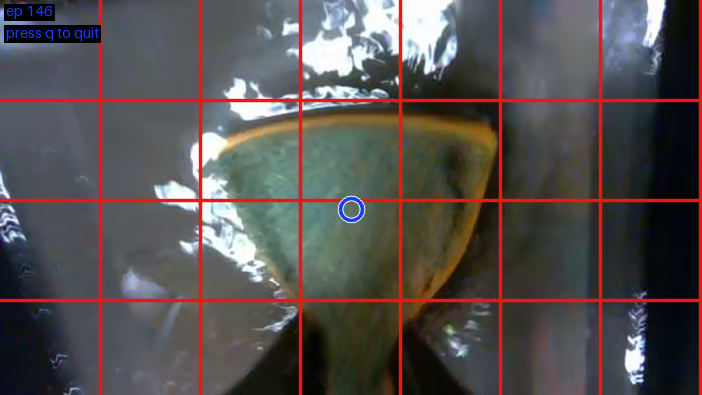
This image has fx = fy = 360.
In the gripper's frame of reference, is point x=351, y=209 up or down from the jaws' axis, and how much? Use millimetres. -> Approximately 35 mm up.
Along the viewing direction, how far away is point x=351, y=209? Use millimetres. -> Looks like 80 mm.
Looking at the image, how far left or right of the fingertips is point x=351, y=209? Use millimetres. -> Roughly 1 mm right for point x=351, y=209.
